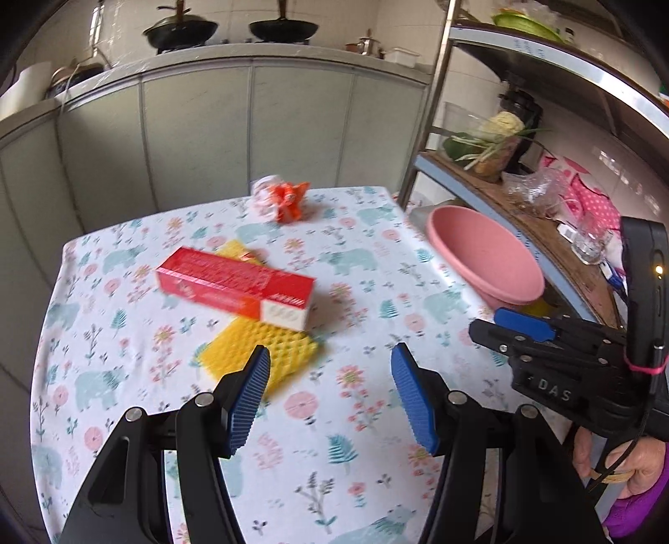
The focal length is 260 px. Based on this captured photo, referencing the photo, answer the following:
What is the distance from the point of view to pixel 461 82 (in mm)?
713

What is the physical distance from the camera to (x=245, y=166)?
89.3cm

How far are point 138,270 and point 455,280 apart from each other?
36.7cm

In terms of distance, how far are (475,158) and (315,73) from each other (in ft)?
2.17

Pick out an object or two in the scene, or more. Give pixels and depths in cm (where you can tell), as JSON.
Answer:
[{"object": "yellow foam net", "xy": [287, 353]}, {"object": "red carton", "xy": [233, 286], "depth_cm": 19.0}, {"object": "floral tablecloth", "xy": [343, 418], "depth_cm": 16.8}]

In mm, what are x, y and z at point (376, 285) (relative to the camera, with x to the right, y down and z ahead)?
(47, 1, 269)

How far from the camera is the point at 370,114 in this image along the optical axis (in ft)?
3.03

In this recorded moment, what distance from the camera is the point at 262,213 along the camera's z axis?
30.3 centimetres

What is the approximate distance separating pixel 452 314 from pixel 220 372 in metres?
0.23

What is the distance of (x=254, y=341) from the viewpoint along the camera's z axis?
0.617 ft

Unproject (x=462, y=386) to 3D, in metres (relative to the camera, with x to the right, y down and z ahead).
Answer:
(0.115, 0.089, 0.194)

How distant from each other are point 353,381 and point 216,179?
96.4 cm

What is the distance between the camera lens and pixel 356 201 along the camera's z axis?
0.38 metres

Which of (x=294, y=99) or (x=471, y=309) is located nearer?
(x=471, y=309)

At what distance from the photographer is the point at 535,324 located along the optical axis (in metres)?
0.16

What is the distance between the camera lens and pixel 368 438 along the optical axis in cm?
15.9

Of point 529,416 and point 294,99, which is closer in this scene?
point 529,416

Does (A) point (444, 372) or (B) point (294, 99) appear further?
(B) point (294, 99)
